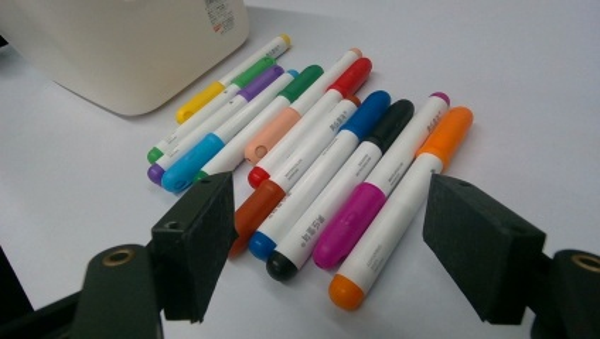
I want to know how far point (x=68, y=129) is from the camera.
Answer: around 29.1 centimeters
distance camera point (x=358, y=198)
Answer: around 15.7 centimeters
Tell me the distance from the viewpoint to point (x=17, y=99).
Answer: around 35.9 centimeters
How much more distant than point (x=364, y=271) is point (x=44, y=287)?
Answer: around 4.5 centimeters
Estimate how far from the lens point (x=237, y=31) is.
Answer: around 30.4 centimeters
How far off is point (x=171, y=177) from whoever took this picture?
Answer: around 19.8 centimeters
